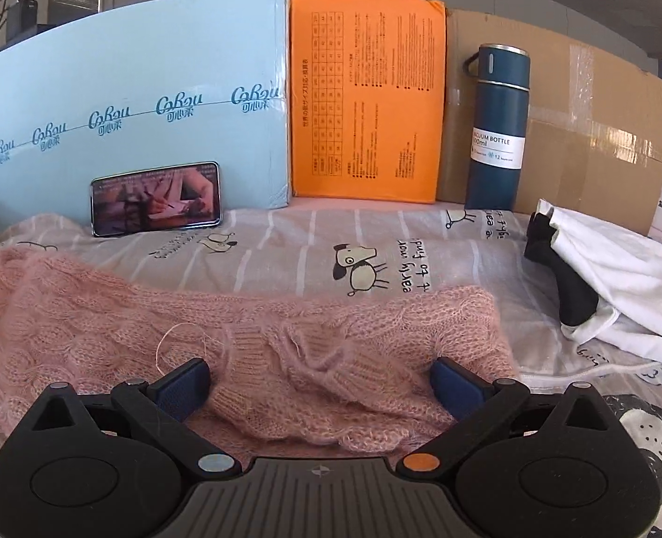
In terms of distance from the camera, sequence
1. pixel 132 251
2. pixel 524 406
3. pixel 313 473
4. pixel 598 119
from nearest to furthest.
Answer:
pixel 313 473 → pixel 524 406 → pixel 132 251 → pixel 598 119

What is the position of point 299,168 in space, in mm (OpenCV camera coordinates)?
(-41, -135, 456)

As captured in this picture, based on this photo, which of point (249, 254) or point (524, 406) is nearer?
point (524, 406)

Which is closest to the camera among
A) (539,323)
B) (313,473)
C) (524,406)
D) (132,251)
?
(313,473)

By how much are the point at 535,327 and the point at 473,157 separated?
0.245m

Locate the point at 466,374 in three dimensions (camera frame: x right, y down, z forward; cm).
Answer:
(4.3, 3.3, 10.2)

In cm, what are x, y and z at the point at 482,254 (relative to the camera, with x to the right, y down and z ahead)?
(12.5, -1.2, 26.9)

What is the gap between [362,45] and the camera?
37.2 centimetres

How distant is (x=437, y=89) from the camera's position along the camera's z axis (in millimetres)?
388

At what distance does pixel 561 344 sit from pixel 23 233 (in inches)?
21.68

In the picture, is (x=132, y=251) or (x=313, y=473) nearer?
(x=313, y=473)

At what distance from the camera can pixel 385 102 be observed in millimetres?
404

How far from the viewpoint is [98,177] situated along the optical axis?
0.338 metres

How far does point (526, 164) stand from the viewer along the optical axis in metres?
0.419

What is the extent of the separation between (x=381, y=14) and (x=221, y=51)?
0.666 ft

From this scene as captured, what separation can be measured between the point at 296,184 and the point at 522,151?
29.6 cm

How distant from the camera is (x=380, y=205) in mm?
450

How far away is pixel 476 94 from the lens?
351 mm

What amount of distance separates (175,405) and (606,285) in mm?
266

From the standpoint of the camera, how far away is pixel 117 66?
0.945 feet

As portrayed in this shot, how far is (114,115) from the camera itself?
314 mm

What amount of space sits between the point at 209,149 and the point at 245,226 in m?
0.104

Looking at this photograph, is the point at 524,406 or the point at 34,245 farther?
the point at 34,245
